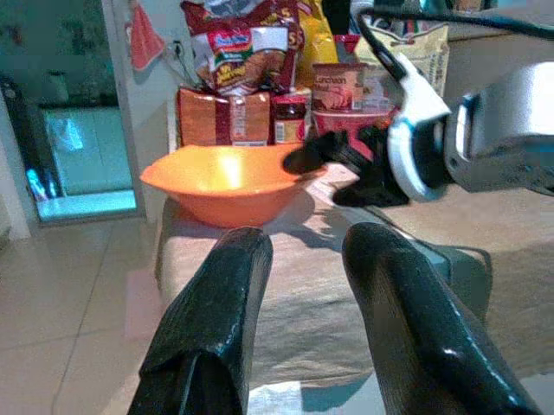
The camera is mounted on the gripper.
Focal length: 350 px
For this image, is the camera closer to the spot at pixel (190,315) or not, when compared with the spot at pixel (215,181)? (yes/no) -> Yes.
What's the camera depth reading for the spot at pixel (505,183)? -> 8.2 in or so.
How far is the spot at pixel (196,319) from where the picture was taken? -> Its depth is about 2.4 in.
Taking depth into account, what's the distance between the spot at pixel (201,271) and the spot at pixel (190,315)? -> Somewhere around 0.5 in.
